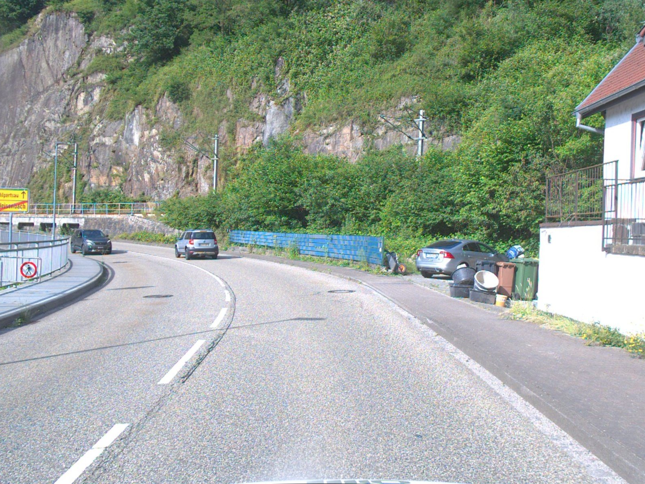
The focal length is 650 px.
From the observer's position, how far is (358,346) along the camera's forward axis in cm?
937

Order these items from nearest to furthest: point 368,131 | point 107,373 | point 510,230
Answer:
point 107,373, point 510,230, point 368,131

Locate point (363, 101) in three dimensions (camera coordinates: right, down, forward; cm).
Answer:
(357, -1152, 5607)

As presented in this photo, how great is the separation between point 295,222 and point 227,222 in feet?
19.6

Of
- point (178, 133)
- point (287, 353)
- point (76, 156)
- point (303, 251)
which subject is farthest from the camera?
point (76, 156)

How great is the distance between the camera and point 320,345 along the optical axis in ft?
30.7

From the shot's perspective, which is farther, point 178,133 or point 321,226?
point 178,133

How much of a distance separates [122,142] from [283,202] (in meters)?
40.9

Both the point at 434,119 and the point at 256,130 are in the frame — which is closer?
the point at 434,119

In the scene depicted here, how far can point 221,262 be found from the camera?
33308 mm

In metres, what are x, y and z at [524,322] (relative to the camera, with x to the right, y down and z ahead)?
(3.47, 1.31, 11.16)

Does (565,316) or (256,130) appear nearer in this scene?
(565,316)

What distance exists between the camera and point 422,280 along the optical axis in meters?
22.8

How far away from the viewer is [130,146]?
7462cm

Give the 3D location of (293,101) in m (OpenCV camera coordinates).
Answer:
(-2.79, -12.74, 62.12)

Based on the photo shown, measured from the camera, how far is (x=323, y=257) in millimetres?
30948

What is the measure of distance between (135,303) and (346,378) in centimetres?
1005

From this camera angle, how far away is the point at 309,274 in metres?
25.2

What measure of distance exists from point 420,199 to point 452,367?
26.3 m

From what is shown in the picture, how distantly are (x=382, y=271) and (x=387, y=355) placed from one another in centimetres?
1573

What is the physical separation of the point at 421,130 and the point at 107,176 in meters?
43.6

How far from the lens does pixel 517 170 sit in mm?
26185

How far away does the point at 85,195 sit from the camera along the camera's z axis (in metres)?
76.7
